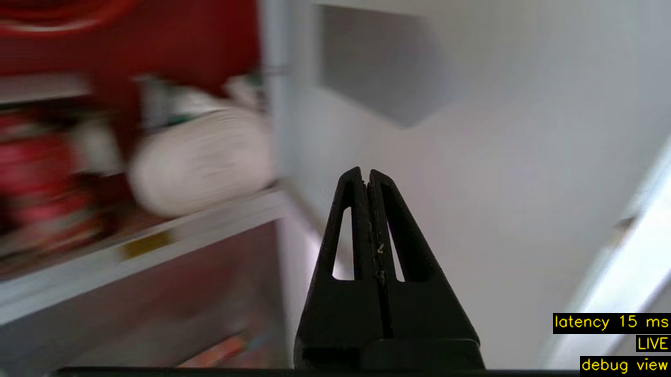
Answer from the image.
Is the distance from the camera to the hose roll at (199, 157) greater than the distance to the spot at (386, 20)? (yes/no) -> Yes.
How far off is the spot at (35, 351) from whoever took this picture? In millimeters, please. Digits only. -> 610
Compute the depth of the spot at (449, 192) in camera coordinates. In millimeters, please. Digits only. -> 362
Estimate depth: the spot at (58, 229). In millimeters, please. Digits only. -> 591
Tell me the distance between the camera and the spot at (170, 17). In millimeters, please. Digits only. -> 652
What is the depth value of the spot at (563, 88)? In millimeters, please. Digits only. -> 245
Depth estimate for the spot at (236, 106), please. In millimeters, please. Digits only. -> 704
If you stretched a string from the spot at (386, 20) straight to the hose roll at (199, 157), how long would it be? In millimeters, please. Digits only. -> 471
